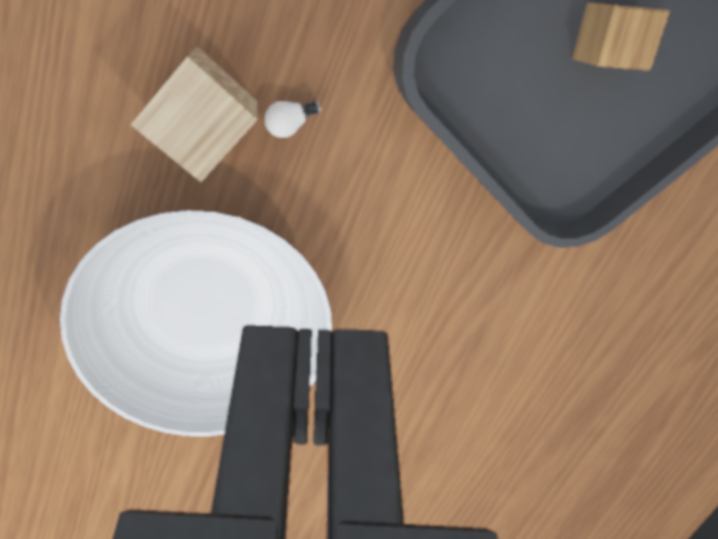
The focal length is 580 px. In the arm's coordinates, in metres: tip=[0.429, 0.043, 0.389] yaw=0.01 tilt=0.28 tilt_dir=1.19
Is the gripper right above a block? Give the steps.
Block: at (197, 114)
Where the gripper would land: (274, 70)
Error right in the image ≈ -0.047 m
Error up in the image ≈ -0.019 m
Image right, in the arm's axes = (cos(yaw), sin(yaw)) = (cos(0.01), sin(0.01)) = (1.000, 0.010)
Image up, in the arm's axes = (-sin(yaw), cos(yaw)) = (-0.010, 1.000)
Move = error right × image right + error up × image up = -0.047 × (1.000, 0.010) + (-0.019) × (-0.010, 1.000) = (-0.047, -0.019) m
Goal = tip + move = (0.429, 0.043) + (-0.047, -0.019) = (0.382, 0.024) m
Distance to move = √((-0.047)² + (-0.019)²) = 0.051 m
Lined up (within 0.02 m)? 0.051 ≥ 0.02, so no
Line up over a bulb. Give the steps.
Bulb: at (288, 116)
Where the gripper would land: (274, 70)
Error right in the image ≈ 0.010 m
Error up in the image ≈ -0.026 m
Image right, in the arm's axes = (cos(yaw), sin(yaw)) = (cos(0.01), sin(0.01)) = (1.000, 0.010)
Image up, in the arm's axes = (-sin(yaw), cos(yaw)) = (-0.010, 1.000)
Move = error right × image right + error up × image up = 0.010 × (1.000, 0.010) + (-0.026) × (-0.010, 1.000) = (0.010, -0.026) m
Goal = tip + move = (0.429, 0.043) + (0.010, -0.026) = (0.439, 0.017) m
Distance to move = √(0.010² + (-0.026)²) = 0.028 m
Lined up to begin with (within 0.02 m)? 0.028 ≥ 0.02, so no
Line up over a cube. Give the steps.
Cube: at (620, 36)
Where the gripper would land: (274, 70)
Error right in the image ≈ 0.214 m
Error up in the image ≈ 0.031 m
Image right, in the arm's axes = (cos(yaw), sin(yaw)) = (cos(0.01), sin(0.01)) = (1.000, 0.010)
Image up, in the arm's axes = (-sin(yaw), cos(yaw)) = (-0.010, 1.000)
Move = error right × image right + error up × image up = 0.214 × (1.000, 0.010) + 0.031 × (-0.010, 1.000) = (0.214, 0.033) m
Goal = tip + move = (0.429, 0.043) + (0.214, 0.033) = (0.643, 0.076) m
Distance to move = √(0.214² + 0.033²) = 0.217 m
Lined up to begin with (within 0.02 m)? 0.217 ≥ 0.02, so no
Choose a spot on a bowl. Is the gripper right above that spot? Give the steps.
Bowl: at (182, 314)
Where the gripper would land: (274, 70)
Error right in the image ≈ -0.073 m
Error up in the image ≈ -0.192 m
Image right, in the arm's axes = (cos(yaw), sin(yaw)) = (cos(0.01), sin(0.01)) = (1.000, 0.010)
Image up, in the arm's axes = (-sin(yaw), cos(yaw)) = (-0.010, 1.000)
Move = error right × image right + error up × image up = -0.073 × (1.000, 0.010) + (-0.192) × (-0.010, 1.000) = (-0.071, -0.193) m
Goal = tip + move = (0.429, 0.043) + (-0.071, -0.193) = (0.358, -0.150) m
Distance to move = √((-0.071)² + (-0.193)²) = 0.206 m
Lined up (within 0.02 m)? 0.206 ≥ 0.02, so no
